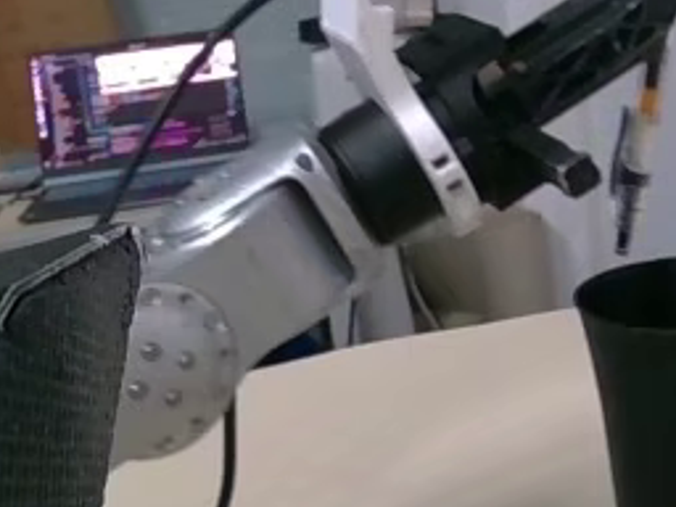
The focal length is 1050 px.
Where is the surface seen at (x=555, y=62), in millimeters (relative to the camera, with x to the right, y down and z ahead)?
(75, -66, 355)

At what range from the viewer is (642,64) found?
0.376 metres

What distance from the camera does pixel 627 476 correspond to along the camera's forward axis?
1.230 ft

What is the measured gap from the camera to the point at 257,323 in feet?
1.135

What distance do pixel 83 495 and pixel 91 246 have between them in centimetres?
2.1

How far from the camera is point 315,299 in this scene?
353 millimetres

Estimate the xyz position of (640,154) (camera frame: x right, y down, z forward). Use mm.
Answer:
(113, -37, 385)

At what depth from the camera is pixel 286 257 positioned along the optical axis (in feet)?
1.140

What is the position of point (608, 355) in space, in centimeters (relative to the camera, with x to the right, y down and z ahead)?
(9.2, 3.4, 35.2)

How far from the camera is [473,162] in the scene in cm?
35.4

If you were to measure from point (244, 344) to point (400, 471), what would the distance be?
0.643ft

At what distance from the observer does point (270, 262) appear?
13.58 inches

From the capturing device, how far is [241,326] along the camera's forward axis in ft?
1.128

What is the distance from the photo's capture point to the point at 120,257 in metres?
0.098

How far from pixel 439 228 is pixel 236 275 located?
7.3cm
